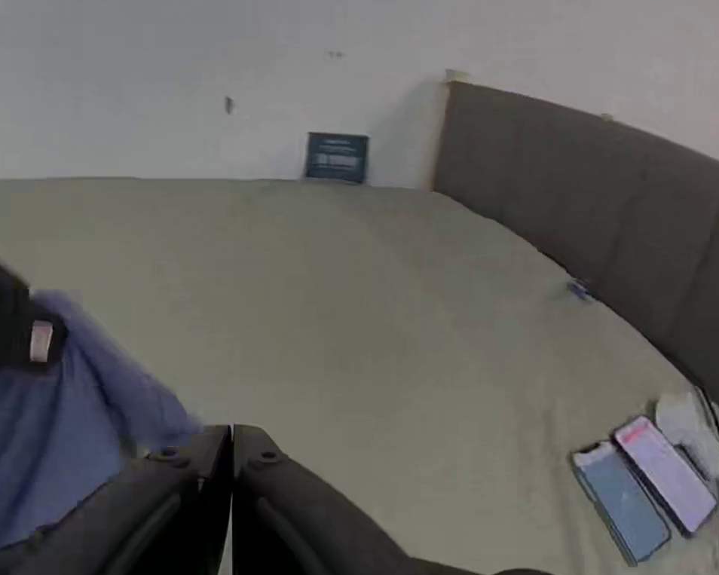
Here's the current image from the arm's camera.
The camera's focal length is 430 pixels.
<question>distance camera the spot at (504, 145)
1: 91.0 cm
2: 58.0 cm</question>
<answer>1</answer>
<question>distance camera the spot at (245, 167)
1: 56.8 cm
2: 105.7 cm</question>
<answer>2</answer>
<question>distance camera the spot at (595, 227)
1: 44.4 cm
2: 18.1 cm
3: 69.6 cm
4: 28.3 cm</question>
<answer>3</answer>
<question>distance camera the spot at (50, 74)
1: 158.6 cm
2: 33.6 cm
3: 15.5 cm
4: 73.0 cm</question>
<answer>4</answer>
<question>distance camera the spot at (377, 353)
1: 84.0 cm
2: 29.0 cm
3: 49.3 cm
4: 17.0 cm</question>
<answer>3</answer>
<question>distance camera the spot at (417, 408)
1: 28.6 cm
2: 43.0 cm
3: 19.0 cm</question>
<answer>2</answer>
